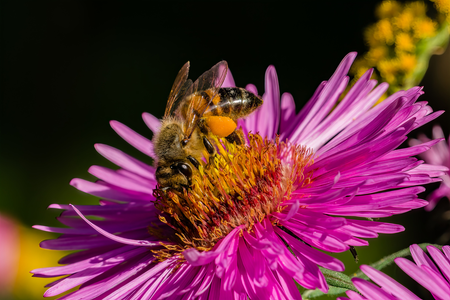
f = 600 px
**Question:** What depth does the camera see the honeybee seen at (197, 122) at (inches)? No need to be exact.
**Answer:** 2 in

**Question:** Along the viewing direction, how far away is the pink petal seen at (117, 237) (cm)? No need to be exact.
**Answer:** 5 cm

